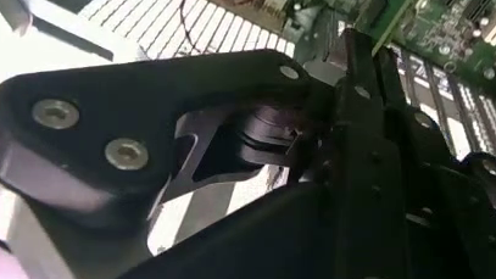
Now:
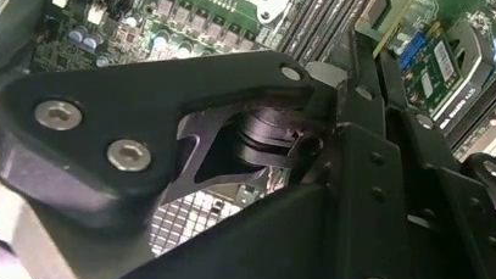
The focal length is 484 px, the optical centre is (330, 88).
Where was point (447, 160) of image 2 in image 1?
on the gripper
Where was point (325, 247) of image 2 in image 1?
on the gripper
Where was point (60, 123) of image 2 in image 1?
on the gripper
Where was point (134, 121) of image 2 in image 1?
on the gripper
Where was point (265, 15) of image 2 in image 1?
out of view
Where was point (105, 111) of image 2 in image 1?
on the gripper
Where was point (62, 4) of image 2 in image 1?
out of view
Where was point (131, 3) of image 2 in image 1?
out of view
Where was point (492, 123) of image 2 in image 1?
out of view
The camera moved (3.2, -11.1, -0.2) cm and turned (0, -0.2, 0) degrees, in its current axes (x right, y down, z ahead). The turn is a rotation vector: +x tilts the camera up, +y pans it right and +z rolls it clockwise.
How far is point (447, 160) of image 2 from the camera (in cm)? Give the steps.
In image 1: it moves with the camera, so can't triangulate
Depth: about 11.5 cm
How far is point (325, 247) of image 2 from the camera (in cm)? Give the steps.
In image 1: it moves with the camera, so can't triangulate
Depth: about 7.2 cm
